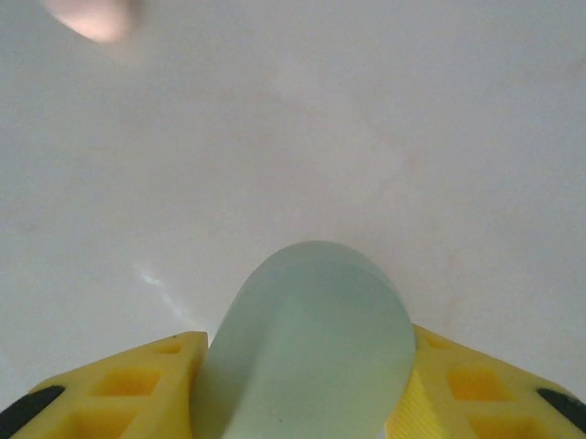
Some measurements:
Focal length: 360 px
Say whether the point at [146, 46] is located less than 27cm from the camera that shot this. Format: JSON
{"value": true}
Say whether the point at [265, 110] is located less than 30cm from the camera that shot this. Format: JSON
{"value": true}
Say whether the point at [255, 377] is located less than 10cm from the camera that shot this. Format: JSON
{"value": true}
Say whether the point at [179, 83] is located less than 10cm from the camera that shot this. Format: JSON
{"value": false}
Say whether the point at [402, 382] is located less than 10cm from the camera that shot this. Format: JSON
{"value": true}
